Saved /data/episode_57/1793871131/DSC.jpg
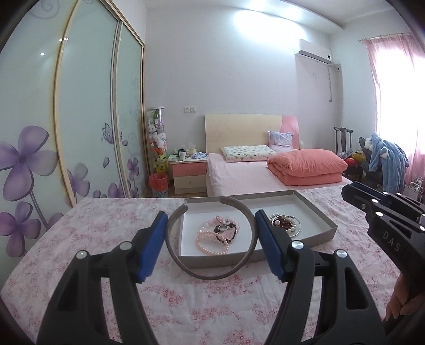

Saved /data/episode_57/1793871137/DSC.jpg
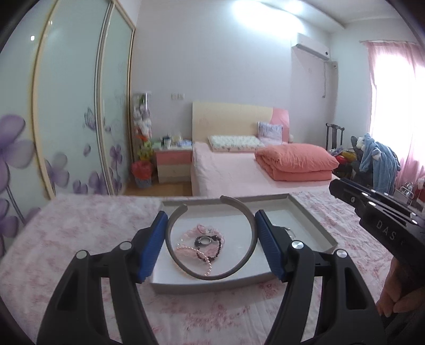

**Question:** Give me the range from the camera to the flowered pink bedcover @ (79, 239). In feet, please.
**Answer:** 0.8 ft

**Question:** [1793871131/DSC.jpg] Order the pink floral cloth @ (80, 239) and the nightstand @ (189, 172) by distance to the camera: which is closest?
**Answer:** The pink floral cloth

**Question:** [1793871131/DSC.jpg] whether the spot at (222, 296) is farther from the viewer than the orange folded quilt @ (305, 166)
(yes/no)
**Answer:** No

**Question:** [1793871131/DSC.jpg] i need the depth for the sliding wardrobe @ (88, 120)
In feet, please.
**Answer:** 3.0 ft

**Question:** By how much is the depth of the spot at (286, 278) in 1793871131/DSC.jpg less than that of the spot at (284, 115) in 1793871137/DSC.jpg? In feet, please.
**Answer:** 7.2 ft

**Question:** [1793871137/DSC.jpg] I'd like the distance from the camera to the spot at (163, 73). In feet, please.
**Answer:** 6.1 ft

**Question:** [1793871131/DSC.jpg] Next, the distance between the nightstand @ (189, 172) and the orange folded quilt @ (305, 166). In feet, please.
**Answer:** 4.6 ft

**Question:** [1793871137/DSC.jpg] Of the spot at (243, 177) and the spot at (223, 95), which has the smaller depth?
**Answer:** The spot at (243, 177)

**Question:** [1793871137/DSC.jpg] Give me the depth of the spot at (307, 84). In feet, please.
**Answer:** 7.1 ft

